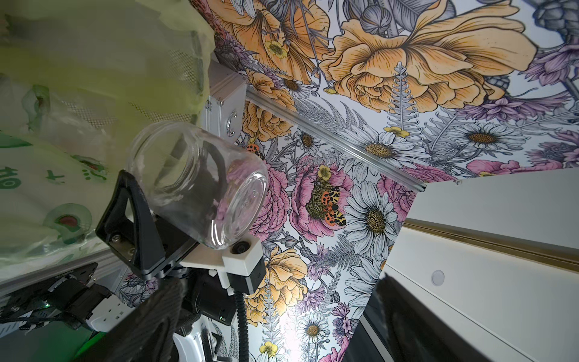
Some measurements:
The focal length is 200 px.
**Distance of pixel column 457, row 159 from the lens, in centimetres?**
approximately 60.1 cm

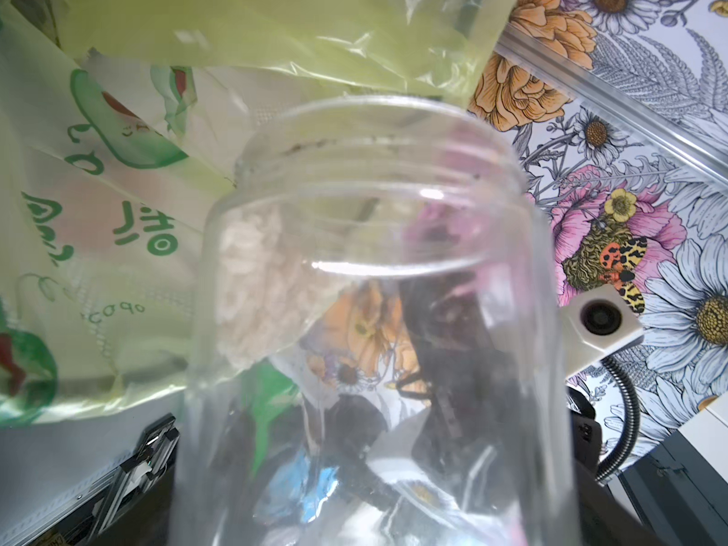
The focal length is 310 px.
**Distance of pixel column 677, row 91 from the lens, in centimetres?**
approximately 48.7 cm

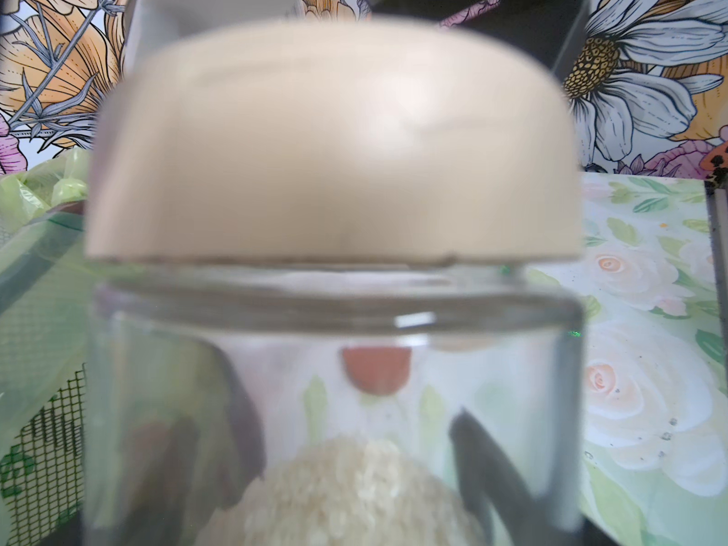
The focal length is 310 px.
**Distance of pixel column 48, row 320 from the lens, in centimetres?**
approximately 11.4 cm

